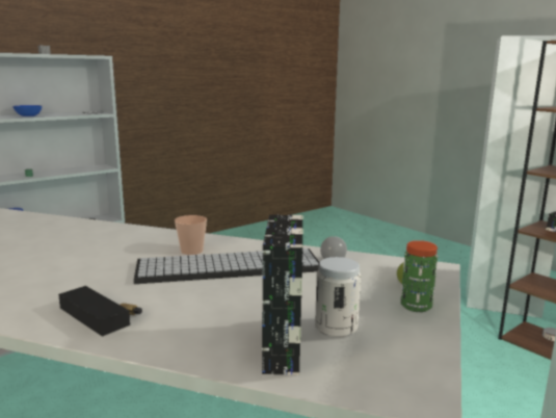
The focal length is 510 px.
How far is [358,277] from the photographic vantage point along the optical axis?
898 millimetres

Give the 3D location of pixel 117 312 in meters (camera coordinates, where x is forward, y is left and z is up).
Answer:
(0.928, 0.291, -0.189)

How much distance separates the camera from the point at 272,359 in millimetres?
791

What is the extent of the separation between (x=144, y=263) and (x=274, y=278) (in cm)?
54.4

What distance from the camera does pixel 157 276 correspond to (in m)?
1.139

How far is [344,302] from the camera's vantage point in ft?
2.915

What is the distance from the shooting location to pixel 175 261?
1.219 metres

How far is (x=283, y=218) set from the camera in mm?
874

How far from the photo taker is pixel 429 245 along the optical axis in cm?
99.4

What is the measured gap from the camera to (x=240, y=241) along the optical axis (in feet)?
4.630

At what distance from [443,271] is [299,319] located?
574 mm

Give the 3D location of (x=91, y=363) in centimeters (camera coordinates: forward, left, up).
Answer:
(85.8, 31.3, -26.1)

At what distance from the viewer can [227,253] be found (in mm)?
1283

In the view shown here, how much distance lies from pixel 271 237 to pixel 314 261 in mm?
468

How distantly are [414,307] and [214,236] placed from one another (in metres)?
0.648

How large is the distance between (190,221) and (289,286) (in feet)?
2.126

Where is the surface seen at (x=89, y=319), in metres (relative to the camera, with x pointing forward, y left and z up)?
(0.927, 0.342, -0.202)
